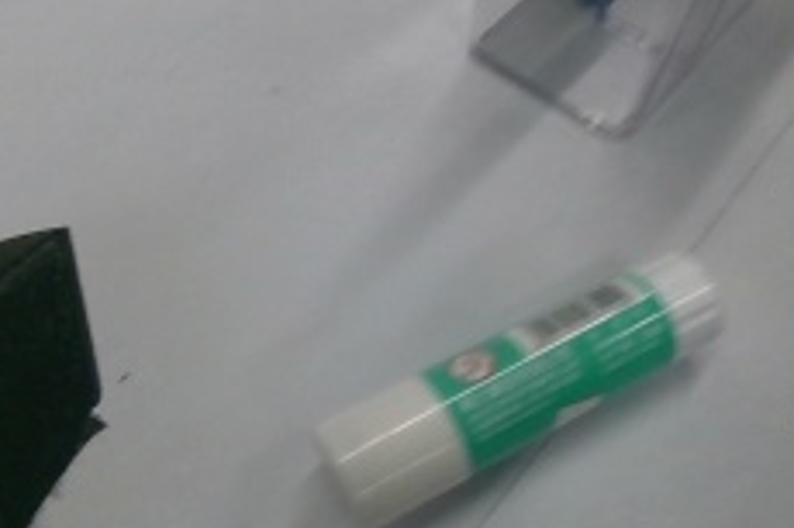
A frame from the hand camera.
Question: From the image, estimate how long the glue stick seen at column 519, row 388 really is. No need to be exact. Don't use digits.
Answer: Ten centimetres

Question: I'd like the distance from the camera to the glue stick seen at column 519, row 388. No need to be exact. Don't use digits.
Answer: Sixteen centimetres

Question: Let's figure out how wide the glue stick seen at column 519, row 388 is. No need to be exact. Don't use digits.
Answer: Two centimetres

